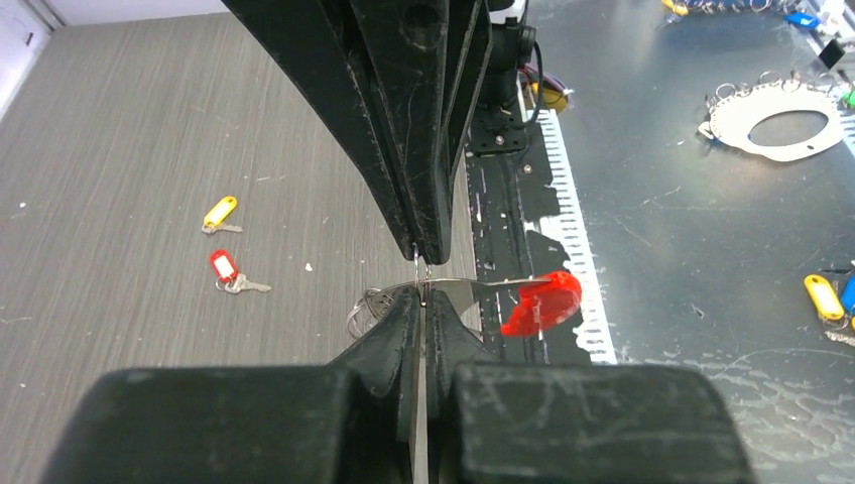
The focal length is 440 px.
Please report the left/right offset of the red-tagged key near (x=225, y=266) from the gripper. It comes to 0.234m left.
